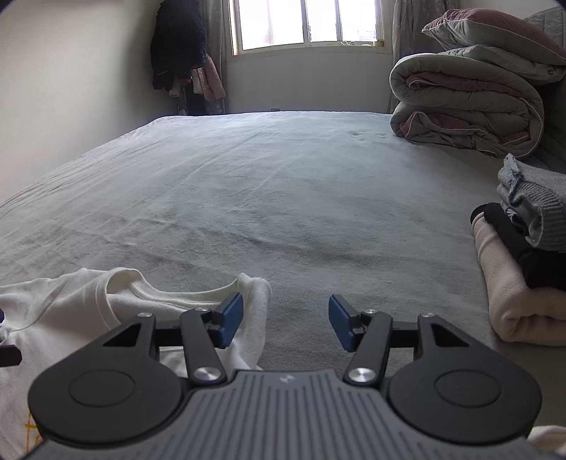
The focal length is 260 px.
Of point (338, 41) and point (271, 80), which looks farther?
point (271, 80)

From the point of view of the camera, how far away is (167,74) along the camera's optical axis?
182.5 cm

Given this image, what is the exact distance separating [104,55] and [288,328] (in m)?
2.37

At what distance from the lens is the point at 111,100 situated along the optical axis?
157.4 cm

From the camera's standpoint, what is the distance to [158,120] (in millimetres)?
1397

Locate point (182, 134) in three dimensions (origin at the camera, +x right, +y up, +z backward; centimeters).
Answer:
(-40.7, 40.0, -94.2)

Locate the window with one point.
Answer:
(308,24)

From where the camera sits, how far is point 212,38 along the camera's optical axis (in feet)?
6.13

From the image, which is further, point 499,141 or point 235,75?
point 235,75

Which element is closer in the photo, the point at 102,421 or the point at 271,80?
the point at 102,421

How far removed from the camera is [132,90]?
1.75m

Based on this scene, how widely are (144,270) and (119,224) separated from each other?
14.7 cm

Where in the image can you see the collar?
[197,295]

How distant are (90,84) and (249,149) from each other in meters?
1.80

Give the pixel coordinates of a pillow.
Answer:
[495,24]

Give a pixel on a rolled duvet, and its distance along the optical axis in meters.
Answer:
(466, 102), 0.519 meters

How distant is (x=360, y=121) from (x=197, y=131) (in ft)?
2.08

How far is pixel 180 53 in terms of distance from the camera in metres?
1.72

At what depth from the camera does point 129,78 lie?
1.66m

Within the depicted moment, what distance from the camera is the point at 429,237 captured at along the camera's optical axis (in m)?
0.27

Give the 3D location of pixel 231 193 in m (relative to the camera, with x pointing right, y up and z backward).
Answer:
(-0.083, 0.066, -0.404)
